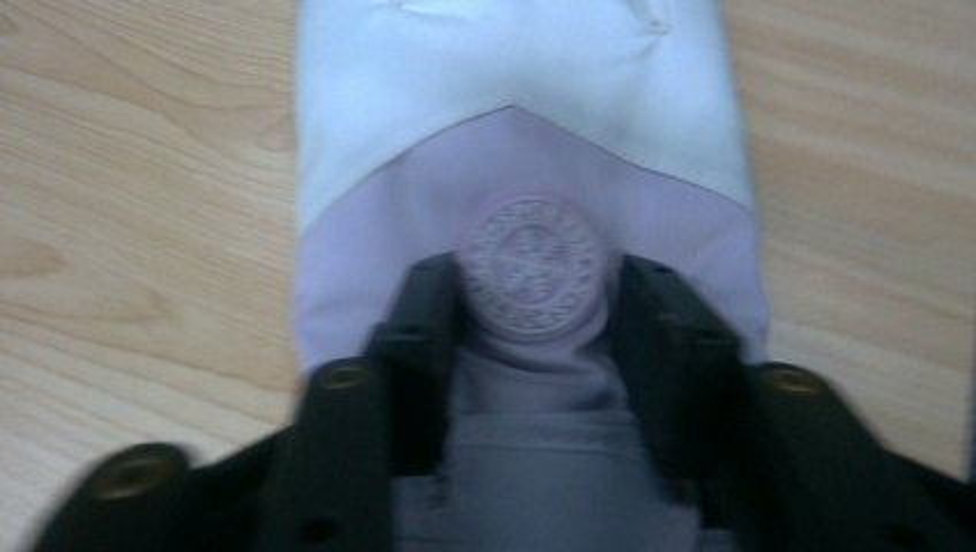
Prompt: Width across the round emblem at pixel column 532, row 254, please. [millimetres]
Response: 29

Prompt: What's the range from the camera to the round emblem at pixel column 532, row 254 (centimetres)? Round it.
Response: 10

